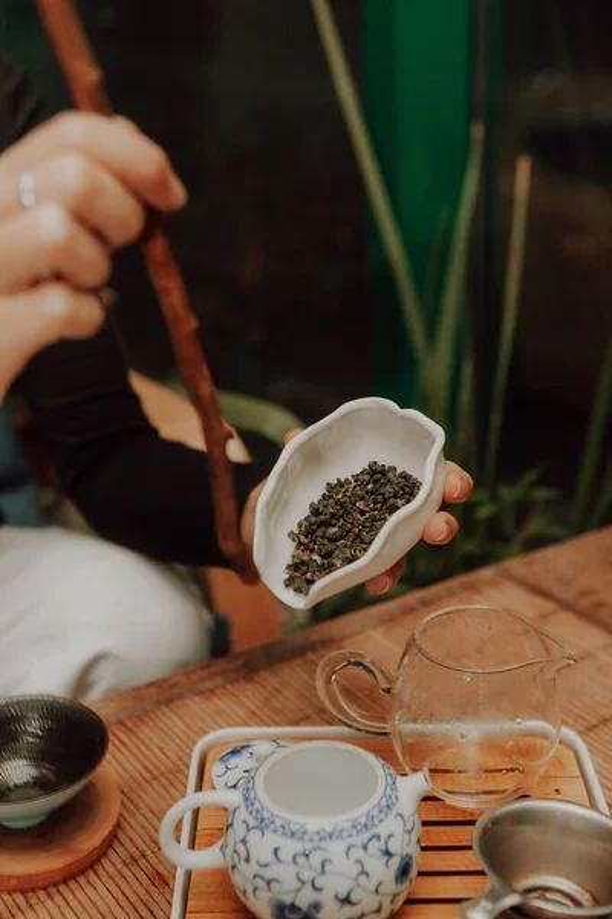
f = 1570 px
1. What distance is the white ceramic dish from the camera at? Tell me briefly.
Maybe 31.4 inches.
2. What is the depth value of the glass pitcher? Answer in a sentence.
I'd estimate 29.0 inches.
3. How far is pixel (x=11, y=170) from me, looking through this camera? Answer in a sentence.
I'd say 28.7 inches.
4. Say how far the glass pitcher @ (x=461, y=703) is from the white ceramic dish @ (x=343, y=461). Tell me briefly.
Roughly 5.5 inches in a straight line.
5. Pixel (x=516, y=781) is how far from the camera? Tell me briefly.
Looks like 29.4 inches.
6. What is the true 3D distance from pixel (x=496, y=591) to pixel (x=516, y=781)? Tell me briefly.
Just about 10.0 inches.
